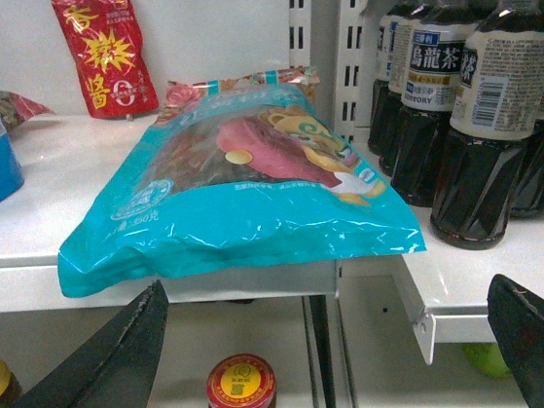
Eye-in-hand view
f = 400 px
Q1. Report the depth value at the red pouch located at x=101, y=53. Measure in cm. Return JSON.
A1. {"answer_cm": 48.9}

Q2. The point at x=396, y=135 — depth (cm)? Return JSON.
A2. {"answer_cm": 40.8}

Q3. Along the viewing direction, how far away is the teal snack bag located at x=243, y=194 (cm)? Return JSON.
A3. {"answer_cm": 24.1}

